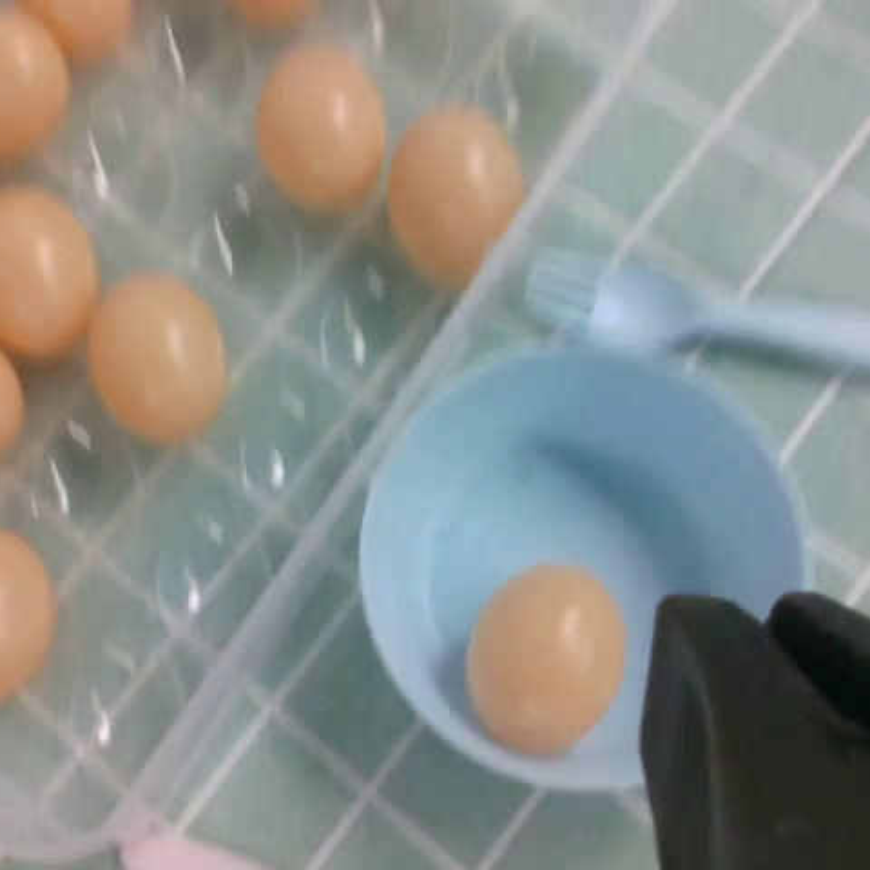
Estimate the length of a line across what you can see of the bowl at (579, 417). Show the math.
Real span ~ 12.6 cm
Opposite edges: (428, 723), (705, 379)
Apparent span = sqrt((705 - 428)**2 + (723 - 379)**2) = 442 px
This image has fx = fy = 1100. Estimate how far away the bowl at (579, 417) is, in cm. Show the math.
Depth = focal length * real span / apparent span = 1100 * 12.6 / 442 = 31.4 cm
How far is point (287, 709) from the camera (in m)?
0.355
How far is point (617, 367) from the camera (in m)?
0.324
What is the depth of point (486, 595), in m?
0.353
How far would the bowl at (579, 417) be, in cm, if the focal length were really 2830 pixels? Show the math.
Depth = focal length * real span / apparent span = 2830 * 12.6 / 442 = 80.7 cm
